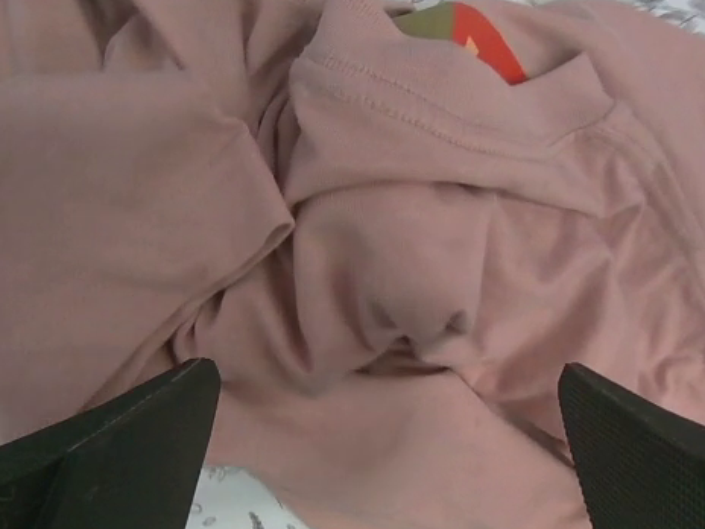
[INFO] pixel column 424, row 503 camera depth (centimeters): 21
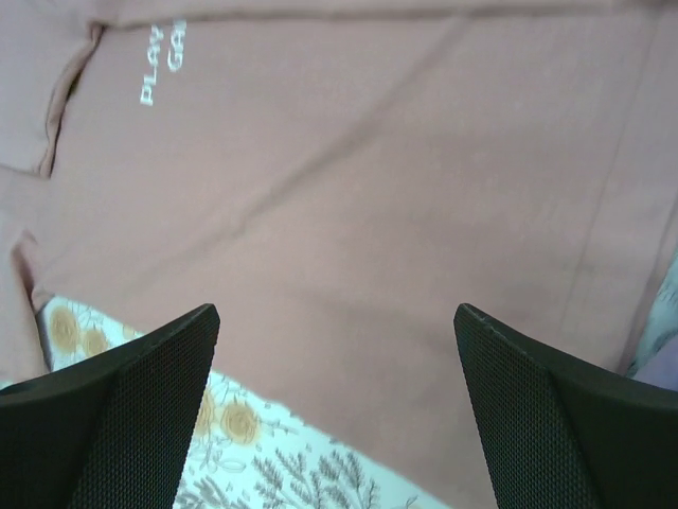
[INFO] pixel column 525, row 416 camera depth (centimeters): 9
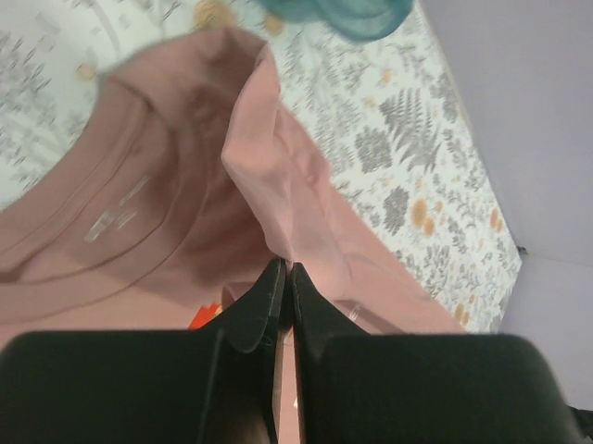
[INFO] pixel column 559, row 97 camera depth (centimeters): 48
